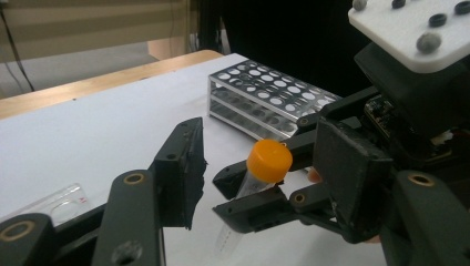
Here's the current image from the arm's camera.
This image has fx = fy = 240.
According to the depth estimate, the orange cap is 11.7 cm from the camera.
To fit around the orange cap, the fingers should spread 1.9 cm.
